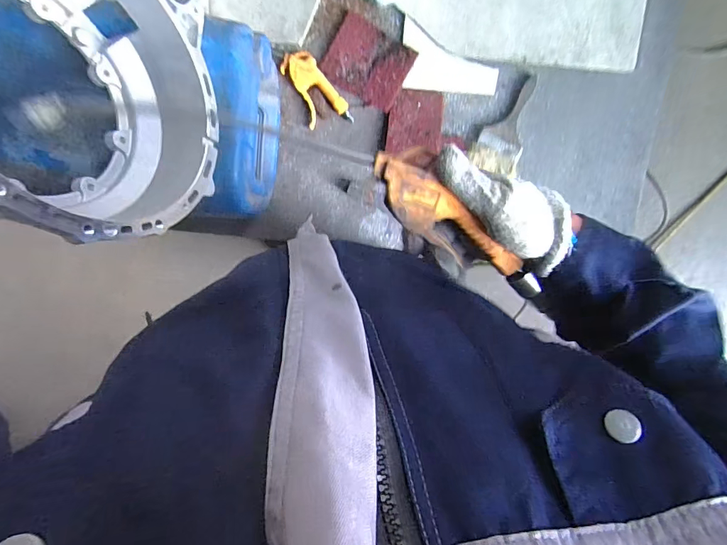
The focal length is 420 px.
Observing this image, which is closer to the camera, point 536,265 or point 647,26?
point 536,265

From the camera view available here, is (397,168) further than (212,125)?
No

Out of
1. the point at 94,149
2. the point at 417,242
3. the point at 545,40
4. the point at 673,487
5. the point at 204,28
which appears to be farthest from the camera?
the point at 545,40

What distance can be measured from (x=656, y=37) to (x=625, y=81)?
98 millimetres

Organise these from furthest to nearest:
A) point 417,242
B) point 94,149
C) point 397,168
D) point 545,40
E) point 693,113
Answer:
1. point 693,113
2. point 545,40
3. point 94,149
4. point 417,242
5. point 397,168

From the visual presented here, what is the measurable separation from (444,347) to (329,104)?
2.349 feet

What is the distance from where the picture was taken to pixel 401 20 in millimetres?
785

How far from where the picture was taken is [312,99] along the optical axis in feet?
2.649

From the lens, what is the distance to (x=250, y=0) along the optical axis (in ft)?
2.540

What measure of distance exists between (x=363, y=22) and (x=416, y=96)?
166 mm

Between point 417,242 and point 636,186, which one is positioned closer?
point 417,242

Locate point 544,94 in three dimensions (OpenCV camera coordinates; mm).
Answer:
(368, -362, 824)

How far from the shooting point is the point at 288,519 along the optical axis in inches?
4.77

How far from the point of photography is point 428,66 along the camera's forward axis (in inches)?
31.54

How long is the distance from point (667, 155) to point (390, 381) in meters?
1.816

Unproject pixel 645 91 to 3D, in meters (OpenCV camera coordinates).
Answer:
(0.586, -0.375, 0.833)

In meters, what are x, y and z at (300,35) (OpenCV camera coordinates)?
(-0.117, -0.447, 0.792)

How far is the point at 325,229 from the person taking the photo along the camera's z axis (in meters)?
0.865

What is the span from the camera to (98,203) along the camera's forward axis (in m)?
0.527

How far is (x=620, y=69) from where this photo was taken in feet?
2.655

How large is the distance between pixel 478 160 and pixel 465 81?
161 millimetres

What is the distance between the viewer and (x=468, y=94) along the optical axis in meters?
0.832

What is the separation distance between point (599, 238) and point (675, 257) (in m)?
1.398
